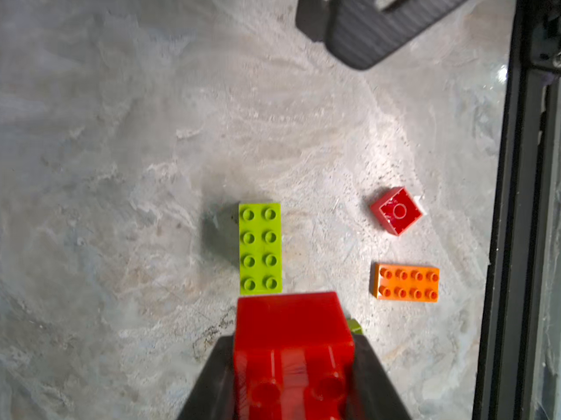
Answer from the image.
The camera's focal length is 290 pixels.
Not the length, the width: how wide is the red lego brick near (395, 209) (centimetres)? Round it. roughly 4 cm
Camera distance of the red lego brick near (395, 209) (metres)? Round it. Estimated at 0.28 m.
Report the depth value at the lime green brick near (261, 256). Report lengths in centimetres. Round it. Roughly 22 cm.
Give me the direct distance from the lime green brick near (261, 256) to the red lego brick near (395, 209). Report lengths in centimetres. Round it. Looks like 14 cm.
